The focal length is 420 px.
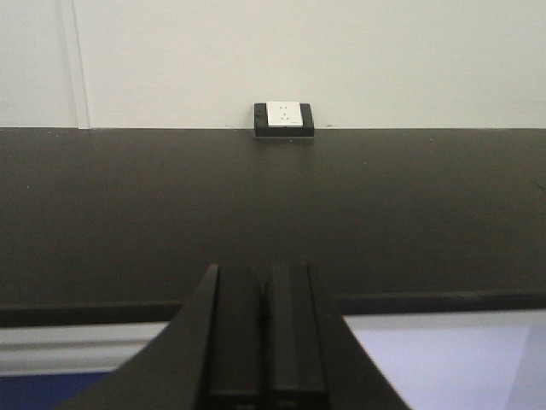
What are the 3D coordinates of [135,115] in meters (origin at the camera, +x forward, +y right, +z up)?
(1.081, -0.327, 0.182)

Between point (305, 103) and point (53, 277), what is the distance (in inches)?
30.69

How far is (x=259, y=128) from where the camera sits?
1.04 m

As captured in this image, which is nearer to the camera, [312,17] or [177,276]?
[177,276]

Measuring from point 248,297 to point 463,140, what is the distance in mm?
1098

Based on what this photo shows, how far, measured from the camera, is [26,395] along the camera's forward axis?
49.6 centimetres

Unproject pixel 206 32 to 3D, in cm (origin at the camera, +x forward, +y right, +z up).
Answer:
(101.6, -13.7, 36.9)

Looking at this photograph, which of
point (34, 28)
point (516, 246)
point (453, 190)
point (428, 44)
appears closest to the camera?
point (516, 246)

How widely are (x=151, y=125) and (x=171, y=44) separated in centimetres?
21.0

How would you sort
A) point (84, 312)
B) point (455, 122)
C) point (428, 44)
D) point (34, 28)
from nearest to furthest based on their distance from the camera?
point (84, 312) → point (34, 28) → point (428, 44) → point (455, 122)

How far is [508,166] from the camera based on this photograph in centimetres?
87.3

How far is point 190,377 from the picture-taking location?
71mm

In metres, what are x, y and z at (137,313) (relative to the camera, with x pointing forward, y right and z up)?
(0.435, -0.128, -0.129)

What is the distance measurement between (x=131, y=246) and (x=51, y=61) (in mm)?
699

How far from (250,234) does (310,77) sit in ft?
2.08

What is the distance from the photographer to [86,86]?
3.421ft

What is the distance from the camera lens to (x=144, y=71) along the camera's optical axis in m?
1.04

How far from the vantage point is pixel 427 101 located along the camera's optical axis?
1.13 meters

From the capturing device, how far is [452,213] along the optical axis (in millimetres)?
645

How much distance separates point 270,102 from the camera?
1.09 meters

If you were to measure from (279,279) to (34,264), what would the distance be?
1.550ft

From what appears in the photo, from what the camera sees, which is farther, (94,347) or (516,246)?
(516,246)

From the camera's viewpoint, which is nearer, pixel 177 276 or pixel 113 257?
pixel 177 276
